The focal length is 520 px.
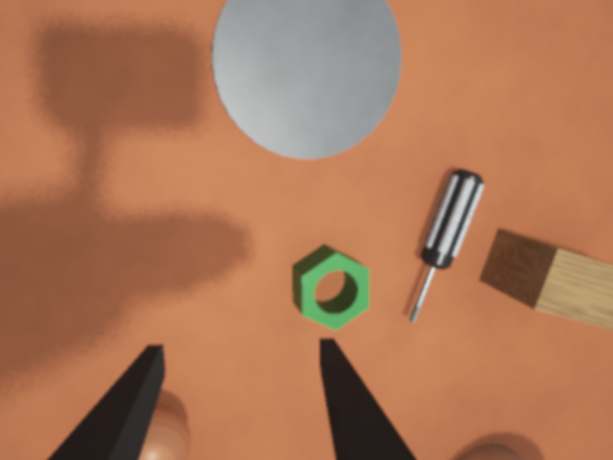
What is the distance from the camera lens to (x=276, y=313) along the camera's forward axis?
0.981 ft

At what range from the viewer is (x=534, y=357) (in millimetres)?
361

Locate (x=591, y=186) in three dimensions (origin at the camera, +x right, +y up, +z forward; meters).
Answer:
(0.180, 0.028, 0.343)

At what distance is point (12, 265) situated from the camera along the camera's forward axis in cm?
25.1

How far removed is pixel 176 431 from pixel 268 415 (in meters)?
0.066

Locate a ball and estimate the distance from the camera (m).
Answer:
(163, 449), 0.254 m

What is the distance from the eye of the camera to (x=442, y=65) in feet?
0.967

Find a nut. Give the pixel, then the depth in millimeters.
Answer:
[344,301], 297 millimeters

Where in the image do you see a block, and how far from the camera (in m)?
[563,281], 0.290 m

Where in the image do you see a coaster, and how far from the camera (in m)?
[307,55], 0.267 m

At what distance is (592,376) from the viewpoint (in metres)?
0.380

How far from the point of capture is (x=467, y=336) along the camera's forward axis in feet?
1.119

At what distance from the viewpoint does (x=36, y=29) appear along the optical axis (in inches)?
9.11

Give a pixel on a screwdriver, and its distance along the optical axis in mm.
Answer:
(449, 226), 298 mm

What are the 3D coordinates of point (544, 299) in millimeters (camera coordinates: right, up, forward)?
(126, -37, 289)

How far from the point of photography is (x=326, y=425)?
1.069ft
